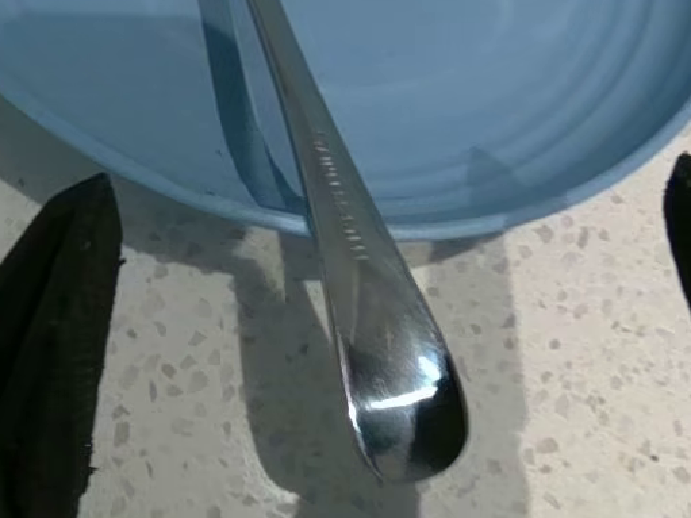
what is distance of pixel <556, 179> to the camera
approx. 0.188 m
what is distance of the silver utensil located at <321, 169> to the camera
approx. 0.165 m
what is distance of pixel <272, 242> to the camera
approx. 0.188 m
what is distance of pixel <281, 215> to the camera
approx. 0.163 m
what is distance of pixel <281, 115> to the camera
approx. 0.184 m
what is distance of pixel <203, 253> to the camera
approx. 0.184 m
